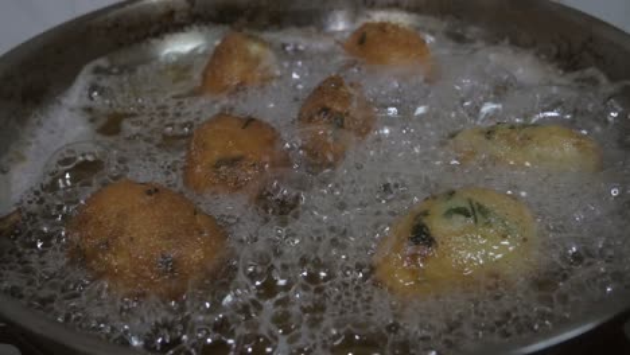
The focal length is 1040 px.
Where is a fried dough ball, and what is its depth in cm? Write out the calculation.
Location: (457, 242)
Edges: (376, 265), (535, 222)
Apparent size = sqrt((535 - 376)^2 + (265 - 222)^2) = 165 px
Physical size: about 6.2 cm
Distance from the camera = focal length * physical size / apparent size = 1040 * 6.2 / 165 = 39.1 cm
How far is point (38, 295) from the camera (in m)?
0.407
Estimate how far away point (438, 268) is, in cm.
38.7
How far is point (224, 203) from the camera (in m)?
0.436
